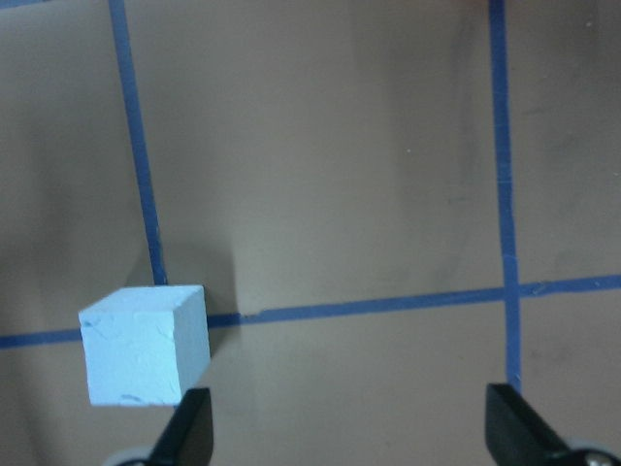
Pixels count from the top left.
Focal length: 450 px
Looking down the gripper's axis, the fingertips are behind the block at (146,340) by 106 millimetres.
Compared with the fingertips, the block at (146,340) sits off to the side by 111 millimetres to the left.
